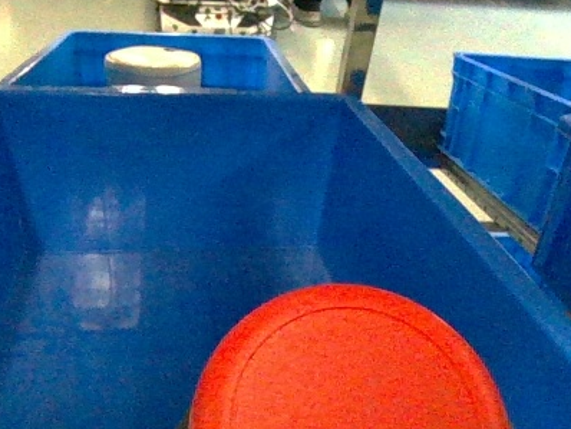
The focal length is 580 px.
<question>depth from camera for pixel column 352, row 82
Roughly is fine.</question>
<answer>0.98 m.</answer>
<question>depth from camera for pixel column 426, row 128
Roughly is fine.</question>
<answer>1.05 m.</answer>
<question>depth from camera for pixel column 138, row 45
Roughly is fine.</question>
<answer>0.95 m.</answer>
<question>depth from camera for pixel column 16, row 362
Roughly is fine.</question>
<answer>0.45 m.</answer>
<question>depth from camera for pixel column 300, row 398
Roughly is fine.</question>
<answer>0.06 m.</answer>
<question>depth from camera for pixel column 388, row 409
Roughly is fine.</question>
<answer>0.06 m.</answer>
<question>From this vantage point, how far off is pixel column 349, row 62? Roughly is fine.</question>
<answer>0.96 m.</answer>
